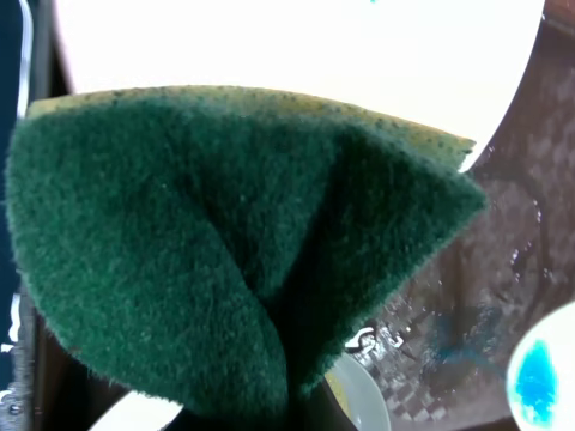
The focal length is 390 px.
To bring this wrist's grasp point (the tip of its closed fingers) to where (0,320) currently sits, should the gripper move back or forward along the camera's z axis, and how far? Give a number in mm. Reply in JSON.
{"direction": "forward", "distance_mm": 47}

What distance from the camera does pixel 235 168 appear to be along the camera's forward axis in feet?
0.238

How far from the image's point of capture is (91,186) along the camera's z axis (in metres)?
0.066

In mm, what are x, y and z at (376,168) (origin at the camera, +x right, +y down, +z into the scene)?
(16, -9, 73)

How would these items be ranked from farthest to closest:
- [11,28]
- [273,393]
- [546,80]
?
[546,80]
[11,28]
[273,393]

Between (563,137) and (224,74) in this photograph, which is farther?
(563,137)

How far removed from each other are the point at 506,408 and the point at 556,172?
0.675 ft

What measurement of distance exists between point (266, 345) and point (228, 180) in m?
0.031

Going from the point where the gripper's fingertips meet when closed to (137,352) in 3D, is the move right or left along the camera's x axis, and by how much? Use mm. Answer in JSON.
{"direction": "left", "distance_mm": 20}

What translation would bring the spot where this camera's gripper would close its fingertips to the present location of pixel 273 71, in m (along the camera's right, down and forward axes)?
(0.001, -0.089, 0.054)

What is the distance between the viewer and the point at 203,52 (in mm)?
132

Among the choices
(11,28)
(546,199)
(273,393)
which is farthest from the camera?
(546,199)

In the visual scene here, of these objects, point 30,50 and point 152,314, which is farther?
point 30,50

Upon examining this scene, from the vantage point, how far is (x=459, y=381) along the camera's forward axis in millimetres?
290

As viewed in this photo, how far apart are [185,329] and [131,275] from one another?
0.044 ft

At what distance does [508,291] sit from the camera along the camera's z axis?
0.926 feet

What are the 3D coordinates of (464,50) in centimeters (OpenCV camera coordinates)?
(8.0, -7.5, 17.9)

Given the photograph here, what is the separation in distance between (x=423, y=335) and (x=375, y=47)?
0.182m

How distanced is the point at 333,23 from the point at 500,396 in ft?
1.057

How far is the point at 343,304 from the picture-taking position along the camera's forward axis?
0.234 ft

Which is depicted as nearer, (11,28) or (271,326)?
(271,326)

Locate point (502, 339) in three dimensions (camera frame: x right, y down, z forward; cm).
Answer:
(16.1, 9.3, 29.9)

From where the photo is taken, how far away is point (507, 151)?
237 millimetres

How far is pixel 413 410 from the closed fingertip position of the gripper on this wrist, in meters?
0.230

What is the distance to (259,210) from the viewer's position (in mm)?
74

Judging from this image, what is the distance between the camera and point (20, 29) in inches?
4.69

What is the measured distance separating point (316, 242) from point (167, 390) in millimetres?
38
